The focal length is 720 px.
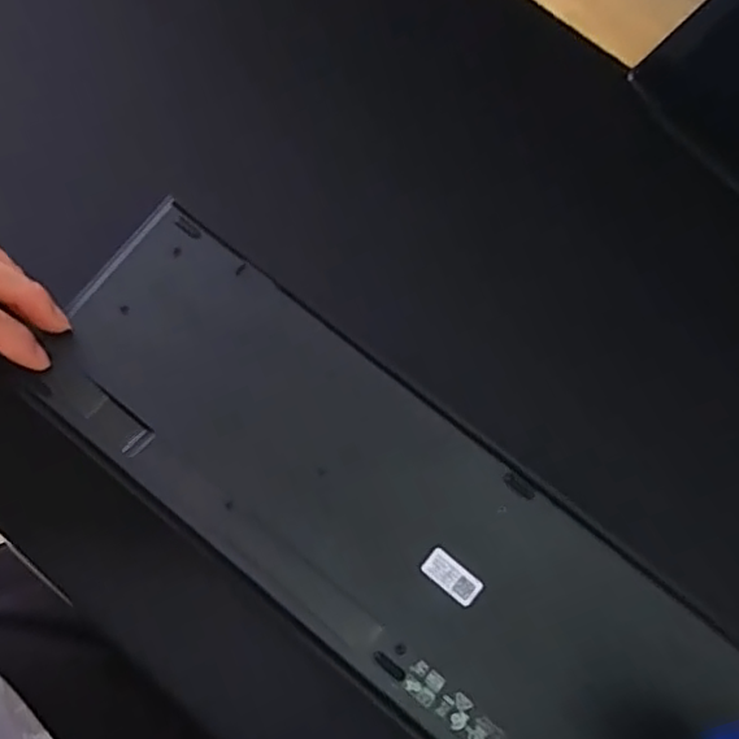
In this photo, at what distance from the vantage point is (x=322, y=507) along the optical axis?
32.6cm

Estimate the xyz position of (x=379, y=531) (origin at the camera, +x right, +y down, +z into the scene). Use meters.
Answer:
(0.003, 0.074, 0.329)

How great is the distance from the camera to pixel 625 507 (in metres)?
0.485

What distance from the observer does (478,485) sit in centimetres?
33.9

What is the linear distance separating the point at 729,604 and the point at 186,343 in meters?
0.341

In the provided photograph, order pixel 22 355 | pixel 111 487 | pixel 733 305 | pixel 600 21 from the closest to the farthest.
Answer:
pixel 22 355, pixel 111 487, pixel 600 21, pixel 733 305

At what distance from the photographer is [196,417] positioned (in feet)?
1.084

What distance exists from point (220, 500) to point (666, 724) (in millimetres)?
220

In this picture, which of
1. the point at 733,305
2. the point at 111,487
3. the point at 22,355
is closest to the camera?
the point at 22,355

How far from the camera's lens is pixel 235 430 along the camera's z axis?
1.086ft

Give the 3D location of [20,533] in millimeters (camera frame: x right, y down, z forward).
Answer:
(-174, 82, 337)

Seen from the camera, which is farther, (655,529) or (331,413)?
(655,529)

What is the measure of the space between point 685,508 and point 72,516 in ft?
1.184

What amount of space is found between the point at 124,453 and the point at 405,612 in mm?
144

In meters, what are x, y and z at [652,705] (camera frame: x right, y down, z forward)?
(0.123, 0.151, 0.343)

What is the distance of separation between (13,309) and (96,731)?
0.855 ft

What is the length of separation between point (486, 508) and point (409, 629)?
0.208ft

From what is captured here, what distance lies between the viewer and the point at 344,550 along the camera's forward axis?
32.3cm

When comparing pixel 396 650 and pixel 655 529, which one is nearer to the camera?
pixel 396 650

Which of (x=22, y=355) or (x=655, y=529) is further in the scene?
(x=655, y=529)

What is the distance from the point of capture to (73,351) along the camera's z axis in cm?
32.6

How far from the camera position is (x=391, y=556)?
0.327 m

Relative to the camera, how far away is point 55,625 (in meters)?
0.413
